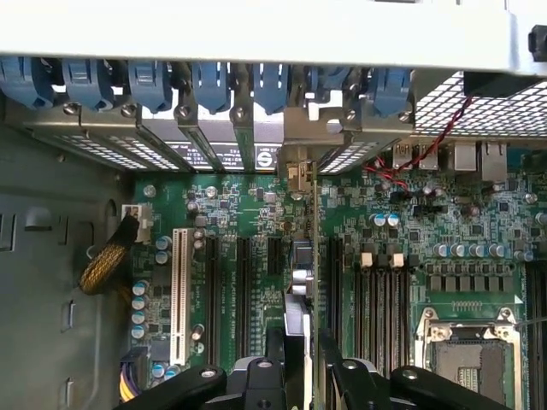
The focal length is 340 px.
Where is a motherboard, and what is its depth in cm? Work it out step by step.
Pixel: (424, 262)
Opposite edges: (133, 267), (526, 290)
Size in the image = √((526 - 133)² + (290 - 267)²) = 394 px
Physical size ≈ 27.6 cm
Depth = focal length × physical size / size in the image = 340 × 27.6 / 394 = 23.8 cm
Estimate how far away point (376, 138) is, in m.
0.13
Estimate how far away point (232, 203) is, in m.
0.23
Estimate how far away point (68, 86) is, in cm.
10.8
